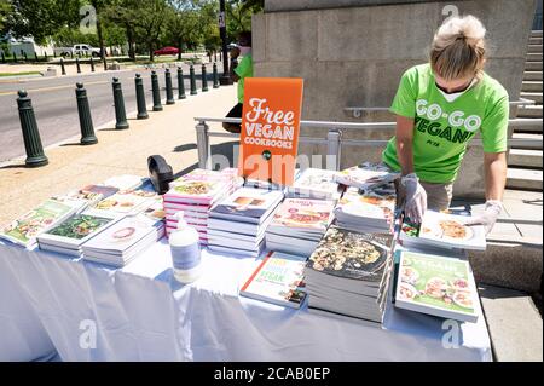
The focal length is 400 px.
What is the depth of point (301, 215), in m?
2.08
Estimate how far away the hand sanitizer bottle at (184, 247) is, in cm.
179.4
